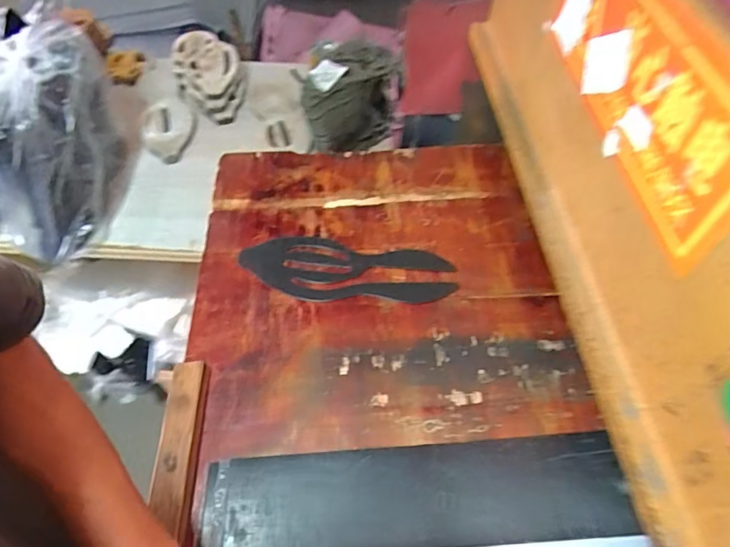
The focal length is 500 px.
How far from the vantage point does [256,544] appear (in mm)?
453

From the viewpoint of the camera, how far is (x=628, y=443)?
0.422 meters

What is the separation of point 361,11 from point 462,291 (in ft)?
5.406

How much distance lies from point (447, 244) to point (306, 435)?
11.74 inches

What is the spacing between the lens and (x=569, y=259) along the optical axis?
1.722 ft

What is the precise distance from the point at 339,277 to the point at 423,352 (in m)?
0.145

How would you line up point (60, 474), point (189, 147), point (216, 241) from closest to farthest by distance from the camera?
point (60, 474) → point (216, 241) → point (189, 147)

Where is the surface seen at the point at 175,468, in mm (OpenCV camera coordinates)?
(-181, 187, 480)

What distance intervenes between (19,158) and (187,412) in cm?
44.6

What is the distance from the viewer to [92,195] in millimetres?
820

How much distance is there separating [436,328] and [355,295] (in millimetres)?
106

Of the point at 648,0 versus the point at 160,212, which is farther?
the point at 160,212

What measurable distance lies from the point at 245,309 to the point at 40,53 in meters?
0.495

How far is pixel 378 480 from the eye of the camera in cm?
48.5

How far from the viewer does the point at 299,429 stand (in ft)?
1.703

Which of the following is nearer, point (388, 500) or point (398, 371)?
point (388, 500)

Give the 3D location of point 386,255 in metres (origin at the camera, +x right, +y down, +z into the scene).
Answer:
(0.028, -0.024, 0.649)

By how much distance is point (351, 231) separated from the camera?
0.679 m

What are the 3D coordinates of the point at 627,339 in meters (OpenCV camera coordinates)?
(0.239, 0.060, 0.455)

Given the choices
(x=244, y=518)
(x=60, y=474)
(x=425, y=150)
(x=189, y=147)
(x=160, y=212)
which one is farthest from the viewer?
(x=189, y=147)

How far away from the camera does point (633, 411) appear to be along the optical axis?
43.1 cm

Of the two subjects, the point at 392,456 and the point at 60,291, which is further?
the point at 60,291

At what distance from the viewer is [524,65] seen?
2.107ft
